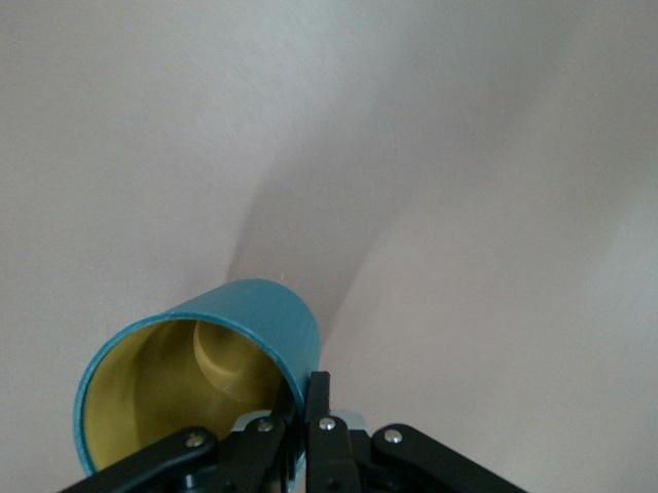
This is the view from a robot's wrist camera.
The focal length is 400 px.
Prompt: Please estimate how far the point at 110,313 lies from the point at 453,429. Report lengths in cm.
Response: About 25.2 cm, straight-line.

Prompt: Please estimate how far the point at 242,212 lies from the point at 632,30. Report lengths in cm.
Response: About 29.4 cm, straight-line.

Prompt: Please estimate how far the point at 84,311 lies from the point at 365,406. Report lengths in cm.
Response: About 19.4 cm, straight-line.

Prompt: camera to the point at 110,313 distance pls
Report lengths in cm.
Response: Looks like 24.6 cm.

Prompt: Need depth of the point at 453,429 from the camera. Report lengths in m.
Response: Depth: 0.294 m.

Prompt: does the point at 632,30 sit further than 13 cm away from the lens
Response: yes

